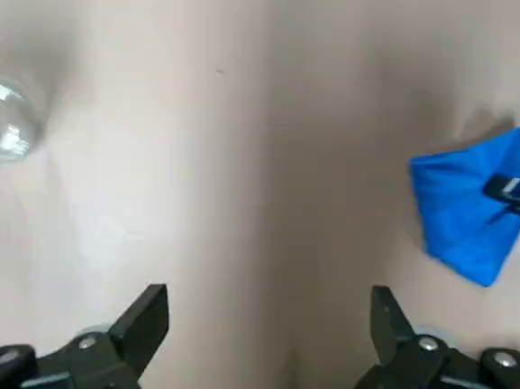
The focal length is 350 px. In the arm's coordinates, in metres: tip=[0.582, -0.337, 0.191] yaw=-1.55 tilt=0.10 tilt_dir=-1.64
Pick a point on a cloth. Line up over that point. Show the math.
Cloth: pixel (471, 235)
Going straight down, the gripper lands at: (264, 203)
Gap right in the image: about 0.211 m
Gap up in the image: about -0.037 m
Image right, in the arm's axes = (cos(yaw), sin(yaw)) = (cos(-1.55), sin(-1.55)) = (0.021, -1.000)
Image up, in the arm's axes = (-sin(yaw), cos(yaw)) = (1.000, 0.021)
Move = gap right * image right + gap up * image up = 0.211 * (0.021, -1.000) + (-0.037) * (1.000, 0.021) = (-0.033, -0.212) m
New position = tip + move = (0.582, -0.337) + (-0.033, -0.212) = (0.549, -0.549) m
Distance to move = sqrt((-0.033)^2 + (-0.212)^2) = 0.215 m
Already lined up (within 0.02 m)? 0.215 >= 0.02, so no
